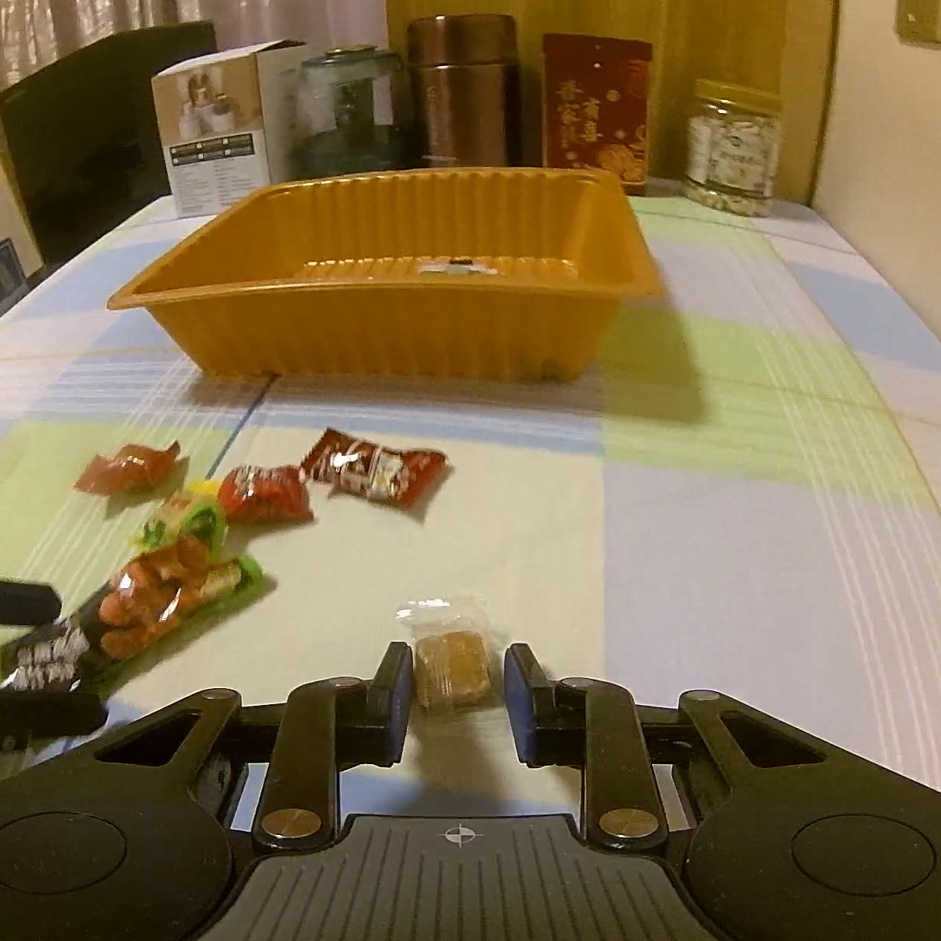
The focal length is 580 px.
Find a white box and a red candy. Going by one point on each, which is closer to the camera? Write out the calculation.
White box: pixel (227, 111), depth ≈ 43.7 cm
Red candy: pixel (253, 492), depth ≈ 20.9 cm
Compare the depths: 20.9 < 43.7
Closer to the camera: red candy
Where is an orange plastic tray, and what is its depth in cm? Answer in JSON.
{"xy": [565, 267], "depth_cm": 36.9}
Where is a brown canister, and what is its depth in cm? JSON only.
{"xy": [462, 58], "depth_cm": 41.4}
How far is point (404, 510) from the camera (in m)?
0.221
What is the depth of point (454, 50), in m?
0.408
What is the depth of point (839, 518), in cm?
20.6
